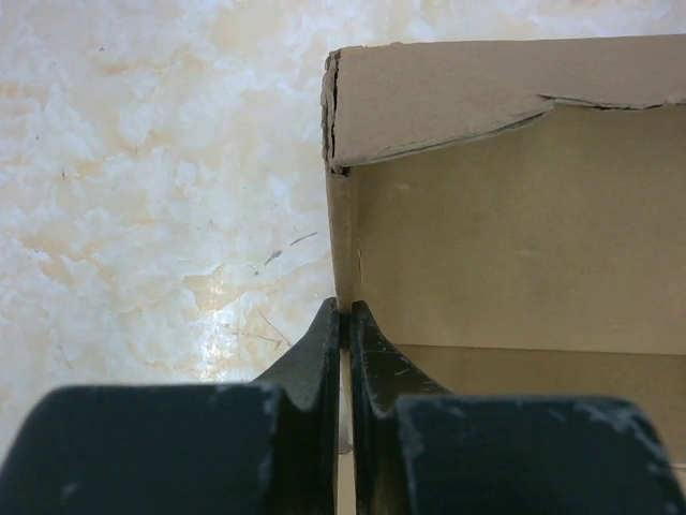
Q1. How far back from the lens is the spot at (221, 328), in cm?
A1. 27.1cm

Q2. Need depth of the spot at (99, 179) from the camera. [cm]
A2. 28.5cm

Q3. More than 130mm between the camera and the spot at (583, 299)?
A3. yes

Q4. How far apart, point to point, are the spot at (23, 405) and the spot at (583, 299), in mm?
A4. 370mm

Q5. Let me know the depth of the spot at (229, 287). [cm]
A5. 27.2cm

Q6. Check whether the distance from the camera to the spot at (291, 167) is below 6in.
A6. no

